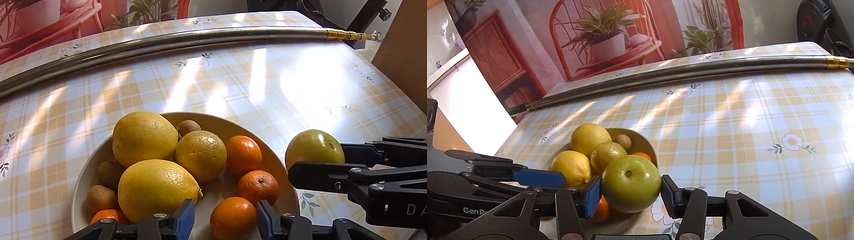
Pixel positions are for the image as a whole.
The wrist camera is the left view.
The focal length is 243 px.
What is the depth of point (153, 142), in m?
0.195
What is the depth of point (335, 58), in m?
0.443
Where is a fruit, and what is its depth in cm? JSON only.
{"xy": [314, 149], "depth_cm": 15.8}
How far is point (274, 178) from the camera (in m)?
0.213
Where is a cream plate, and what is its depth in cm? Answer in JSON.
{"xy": [278, 163], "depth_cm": 22.6}
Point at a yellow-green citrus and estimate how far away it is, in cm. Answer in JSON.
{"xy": [201, 155], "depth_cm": 19.8}
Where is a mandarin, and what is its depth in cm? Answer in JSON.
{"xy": [232, 220], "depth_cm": 15.7}
